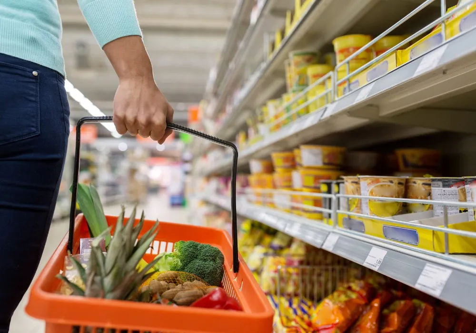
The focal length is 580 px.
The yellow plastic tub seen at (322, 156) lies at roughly 182.8 cm from the camera.
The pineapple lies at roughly 96.5 cm from the camera.
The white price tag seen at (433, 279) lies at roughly 101.2 cm from the camera.
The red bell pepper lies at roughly 99.0 cm from the camera.
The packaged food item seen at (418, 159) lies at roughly 162.0 cm from the camera.
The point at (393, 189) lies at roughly 135.2 cm from the camera.
